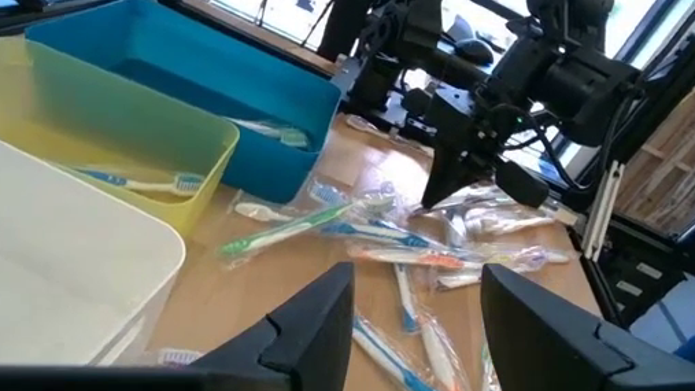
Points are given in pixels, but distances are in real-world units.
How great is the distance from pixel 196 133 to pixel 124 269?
5.95 inches

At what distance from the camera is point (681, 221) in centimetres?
329.3

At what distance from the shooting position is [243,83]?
544mm

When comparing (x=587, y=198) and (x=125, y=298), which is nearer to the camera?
(x=125, y=298)

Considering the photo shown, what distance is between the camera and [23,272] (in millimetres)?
275

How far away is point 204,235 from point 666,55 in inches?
24.35

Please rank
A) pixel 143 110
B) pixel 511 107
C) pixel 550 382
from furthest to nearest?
1. pixel 511 107
2. pixel 143 110
3. pixel 550 382

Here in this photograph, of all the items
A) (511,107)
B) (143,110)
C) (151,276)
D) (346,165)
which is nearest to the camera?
(151,276)

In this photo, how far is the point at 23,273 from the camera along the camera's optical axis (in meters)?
0.27

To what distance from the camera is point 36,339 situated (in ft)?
0.81

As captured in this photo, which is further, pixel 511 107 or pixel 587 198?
pixel 587 198

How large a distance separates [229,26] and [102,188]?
50.1 cm

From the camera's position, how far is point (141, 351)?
0.26 metres

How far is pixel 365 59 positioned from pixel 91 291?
48.7 centimetres

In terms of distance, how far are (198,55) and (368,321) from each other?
0.37 metres

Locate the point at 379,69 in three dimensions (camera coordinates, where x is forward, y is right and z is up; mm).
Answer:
(637, 46, 180)

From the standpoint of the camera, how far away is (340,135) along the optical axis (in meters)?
0.59

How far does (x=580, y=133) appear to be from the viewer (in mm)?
385

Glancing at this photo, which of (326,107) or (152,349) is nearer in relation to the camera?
(152,349)

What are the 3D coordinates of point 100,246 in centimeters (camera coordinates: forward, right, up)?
(25.9, -13.9, -2.9)

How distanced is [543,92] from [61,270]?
40.5 centimetres

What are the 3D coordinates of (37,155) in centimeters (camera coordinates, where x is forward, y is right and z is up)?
(35.5, -23.8, 3.0)

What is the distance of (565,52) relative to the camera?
39.8 cm
